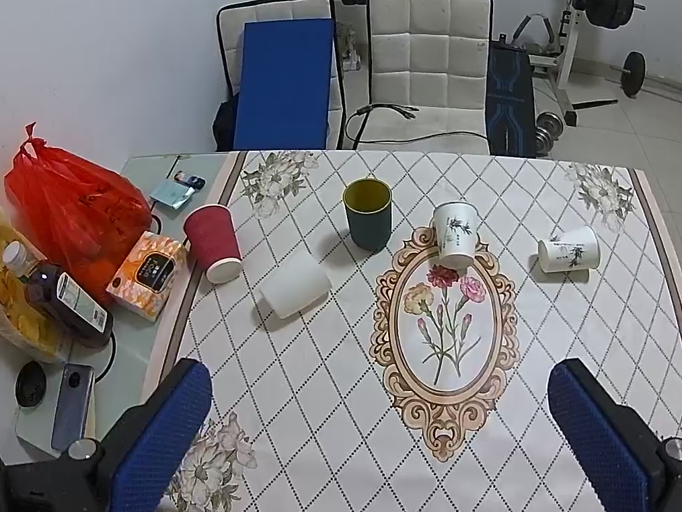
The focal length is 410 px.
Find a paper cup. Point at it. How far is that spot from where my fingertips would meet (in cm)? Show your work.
Where the fingertips would meet: at (377, 346), depth ≈ 13.1 cm
Paper cup: at (454, 218), depth ≈ 63.4 cm
Forward = object depth − fingertip depth = 63.4 − 13.1 = 50.3 cm
Right of the fingertips ≈ 11.8 cm
Down from the fingertips ≈ -6.6 cm
Straight-line distance = √(forward² + right² + down²) = √(50.3² + 11.8² + (-6.6)²) = 52.1 cm
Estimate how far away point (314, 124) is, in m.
1.22
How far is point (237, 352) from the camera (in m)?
0.58
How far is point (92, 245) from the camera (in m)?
0.59
